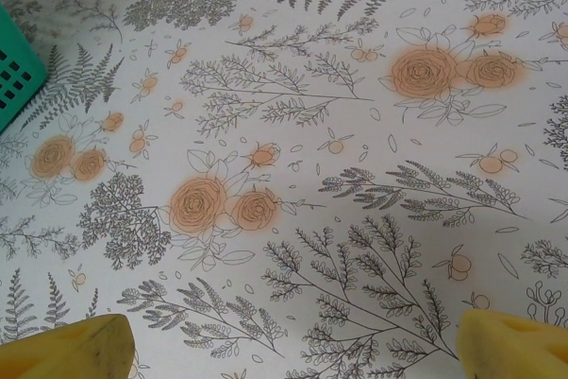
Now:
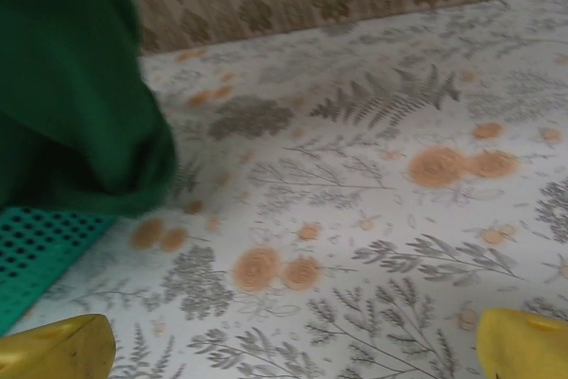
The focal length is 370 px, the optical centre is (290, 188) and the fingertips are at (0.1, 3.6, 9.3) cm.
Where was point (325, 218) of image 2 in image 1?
[283, 138]
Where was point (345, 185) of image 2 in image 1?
[309, 94]
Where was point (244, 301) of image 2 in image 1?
[185, 245]
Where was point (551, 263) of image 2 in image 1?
[559, 198]
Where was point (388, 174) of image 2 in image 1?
[362, 80]
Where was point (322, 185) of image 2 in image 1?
[278, 94]
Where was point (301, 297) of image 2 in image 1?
[256, 240]
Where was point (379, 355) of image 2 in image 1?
[354, 311]
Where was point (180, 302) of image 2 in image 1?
[104, 247]
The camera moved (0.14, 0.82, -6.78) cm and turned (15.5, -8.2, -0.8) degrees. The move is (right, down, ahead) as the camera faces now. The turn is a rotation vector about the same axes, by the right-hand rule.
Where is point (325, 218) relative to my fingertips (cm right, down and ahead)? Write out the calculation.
Match in image 1: (283, 138)
Lens distortion: small
With the camera's turn undone = (283, 138) rotated by (-15.5, 8.2, 0.8) degrees = (337, 239)
Disparity in y = 239 - 218 = 21 px
Pixels from centre = 239 - 188 = 51 px
Depth = (focal length × move down - pixels from centre × move ahead) / disparity = (370 × 0.82 - 51 × (-6.78)) / 21 = (303.4 - (-345.78)) / 21 = 649.18 / 21 = 30.9 cm
Right of the camera = (x - centre x) × depth / focal length = (325 - 290) × 30.9 / 370 = 2.9 cm
Down from the camera = (y - centre y) × depth / focal length = (218 - 188) × 30.9 / 370 = 2.5 cm
From the fingertips = (right, down, depth) - fingertips = (2.9, 2.5, 30.9) - (0.1, 3.6, 9.3) = (2.8, -1.1, 21.6) cm
Would the fingertips close on that exact spot? no
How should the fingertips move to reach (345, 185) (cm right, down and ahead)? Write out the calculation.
Match in image 1: (309, 94)
Lens distortion: small
With the camera's turn undone = (309, 94) rotated by (-15.5, 8.2, 0.8) degrees = (362, 196)
Disparity in x = 362 - 345 = 17 px
Pixels from centre = 362 - 290 = 72 px
Depth = (focal length × move right - pixels from centre × move ahead) / disparity = (370 × 0.14 - 72 × (-6.78)) / 17 = (51.8 - (-488.16)) / 17 = 539.96 / 17 = 31.8 cm
Right of the camera = (x - centre x) × depth / focal length = (345 - 290) × 31.8 / 370 = 4.7 cm
Down from the camera = (y - centre y) × depth / focal length = (185 - 188) × 31.8 / 370 = -0.3 cm
From the fingertips = (right, down, depth) - fingertips = (4.7, -0.3, 31.8) - (0.1, 3.6, 9.3) = (4.6, -3.9, 22.5) cm
Would the fingertips close on that exact spot? no
